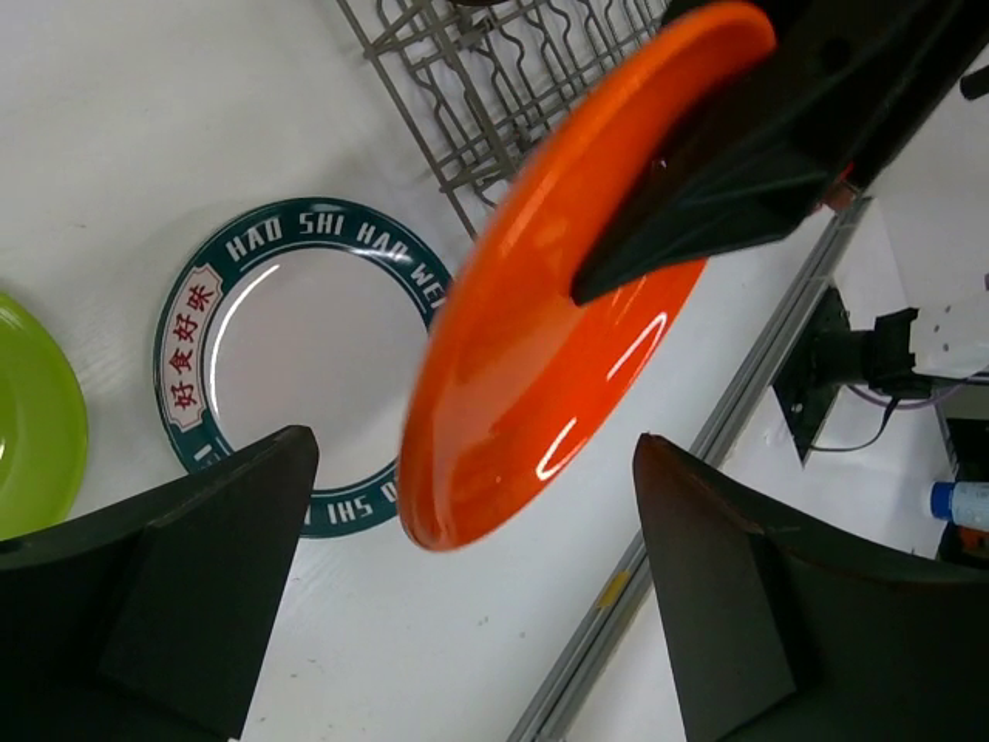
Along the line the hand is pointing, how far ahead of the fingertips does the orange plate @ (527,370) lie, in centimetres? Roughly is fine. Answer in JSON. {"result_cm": 3}
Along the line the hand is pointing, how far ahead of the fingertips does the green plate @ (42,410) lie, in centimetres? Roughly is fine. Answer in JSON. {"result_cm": 7}
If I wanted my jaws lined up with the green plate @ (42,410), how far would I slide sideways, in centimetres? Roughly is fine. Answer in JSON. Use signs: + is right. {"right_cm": -18}
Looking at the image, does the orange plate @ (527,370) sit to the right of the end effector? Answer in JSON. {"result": true}
